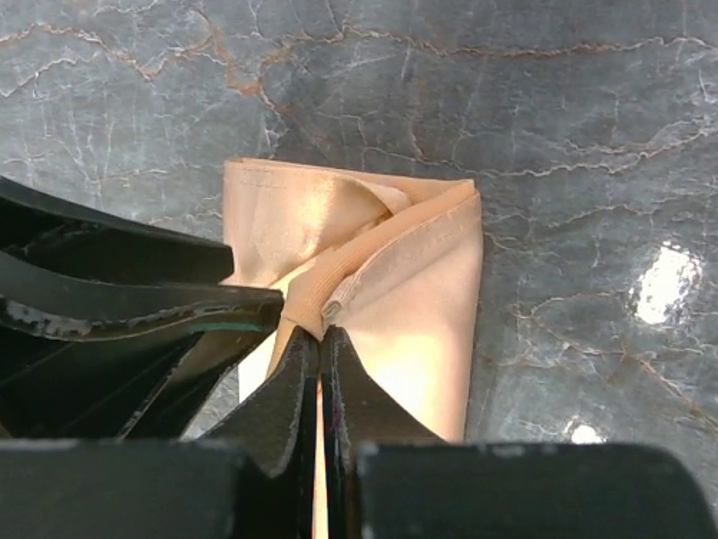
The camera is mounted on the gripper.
* **pixel [251, 311] depth value:** 0.154 metres
* **pixel [391, 432] depth value:** 0.082 metres
* **pixel [112, 139] depth value:** 0.239 metres
